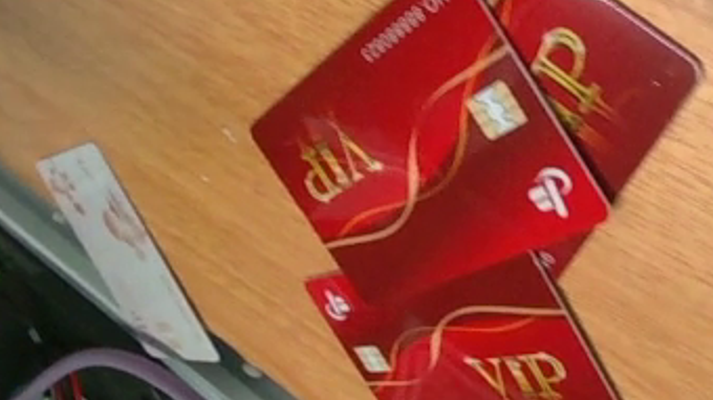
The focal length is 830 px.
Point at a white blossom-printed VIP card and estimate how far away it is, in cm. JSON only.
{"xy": [95, 206], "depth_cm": 28.7}
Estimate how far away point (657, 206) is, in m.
0.140
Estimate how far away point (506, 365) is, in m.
0.189
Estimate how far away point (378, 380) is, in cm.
23.0
